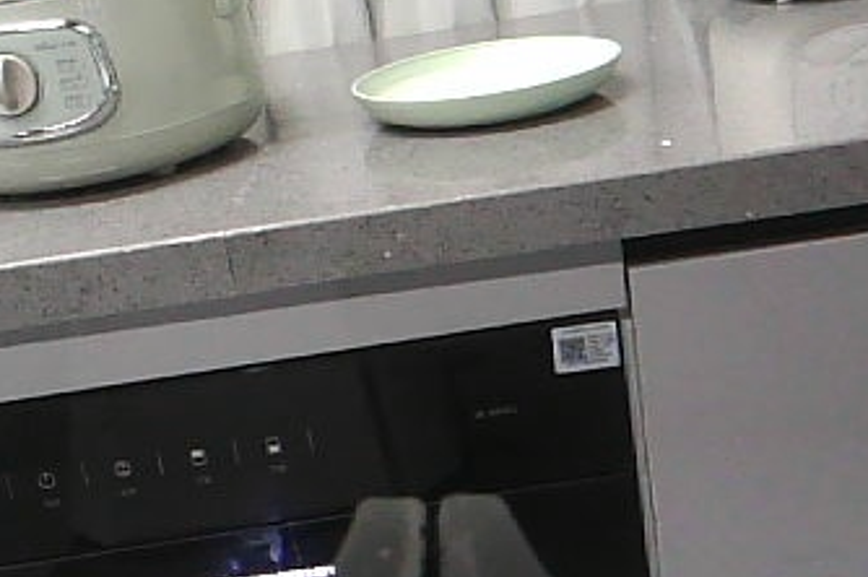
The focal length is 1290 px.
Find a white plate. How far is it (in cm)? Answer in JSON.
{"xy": [518, 66], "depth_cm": 101.2}
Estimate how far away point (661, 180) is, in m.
0.733
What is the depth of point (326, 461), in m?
0.810
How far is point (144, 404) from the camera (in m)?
0.792
